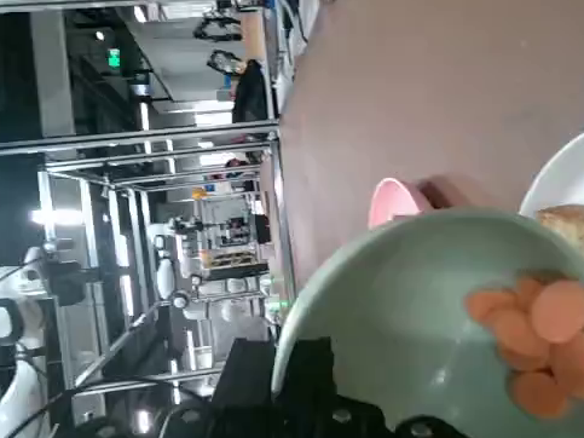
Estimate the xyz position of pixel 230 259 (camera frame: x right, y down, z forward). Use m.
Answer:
(-0.492, 0.325, 3.795)

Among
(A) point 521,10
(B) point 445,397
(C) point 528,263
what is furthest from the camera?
(A) point 521,10

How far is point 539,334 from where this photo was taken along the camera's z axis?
6.06 inches

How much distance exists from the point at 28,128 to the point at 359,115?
4601mm

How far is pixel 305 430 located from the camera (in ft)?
0.355

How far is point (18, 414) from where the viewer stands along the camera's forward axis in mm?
1101

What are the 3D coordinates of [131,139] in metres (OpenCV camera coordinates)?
(-0.565, -0.280, 1.668)

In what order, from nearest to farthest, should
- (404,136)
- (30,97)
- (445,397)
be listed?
(445,397), (404,136), (30,97)

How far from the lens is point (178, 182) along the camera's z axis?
162.66 inches

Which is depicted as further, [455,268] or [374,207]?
[374,207]

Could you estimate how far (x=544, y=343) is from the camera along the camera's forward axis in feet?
0.512

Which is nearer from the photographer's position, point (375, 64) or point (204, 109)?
point (375, 64)

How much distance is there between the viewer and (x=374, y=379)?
177mm

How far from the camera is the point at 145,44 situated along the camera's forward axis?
478.7 centimetres

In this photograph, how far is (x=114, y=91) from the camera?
4.924 meters

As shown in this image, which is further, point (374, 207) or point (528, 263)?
point (374, 207)

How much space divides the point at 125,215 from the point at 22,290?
3366mm

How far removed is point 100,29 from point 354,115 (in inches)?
192.49

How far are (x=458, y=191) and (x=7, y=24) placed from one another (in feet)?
16.559

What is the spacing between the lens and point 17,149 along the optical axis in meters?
1.697

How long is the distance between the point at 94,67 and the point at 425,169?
5.127m

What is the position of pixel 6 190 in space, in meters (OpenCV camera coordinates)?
(-2.412, -0.241, 4.034)

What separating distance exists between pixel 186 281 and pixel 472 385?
3449 mm
